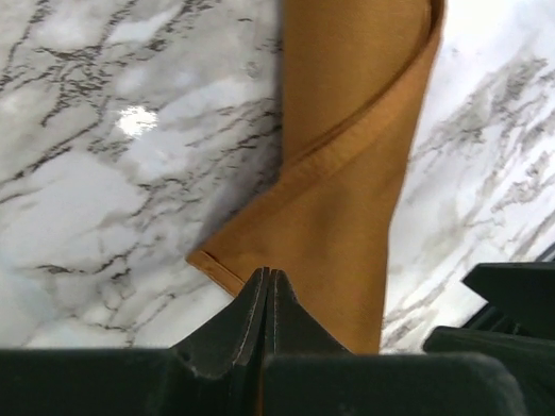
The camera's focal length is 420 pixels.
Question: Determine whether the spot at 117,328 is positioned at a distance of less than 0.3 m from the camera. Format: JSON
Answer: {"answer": true}

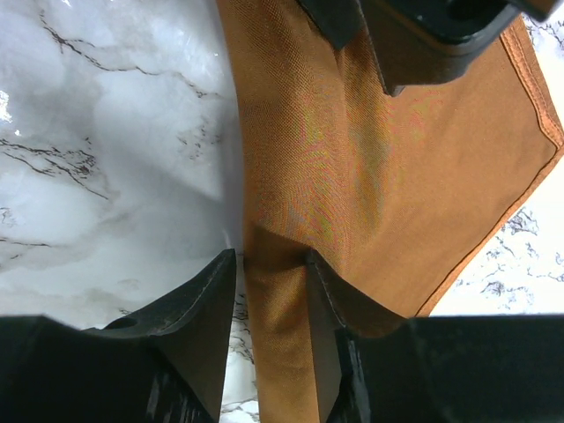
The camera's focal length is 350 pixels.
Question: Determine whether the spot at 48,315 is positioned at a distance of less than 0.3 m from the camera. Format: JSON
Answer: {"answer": true}

